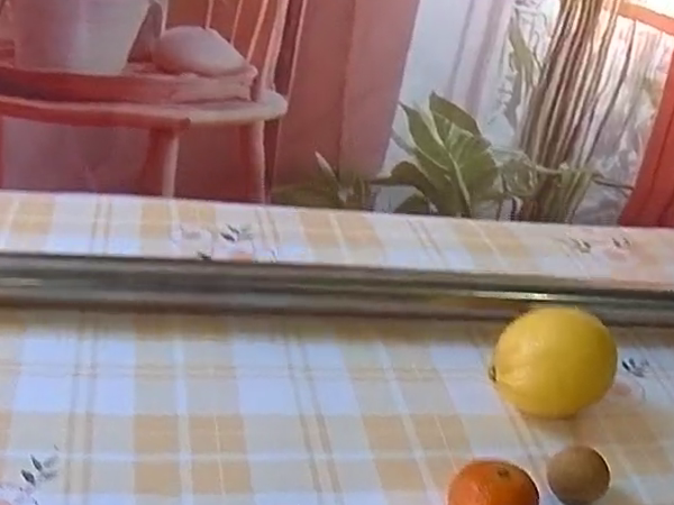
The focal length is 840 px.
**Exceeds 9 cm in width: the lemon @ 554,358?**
No

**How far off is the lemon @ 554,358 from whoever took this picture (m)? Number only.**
0.393

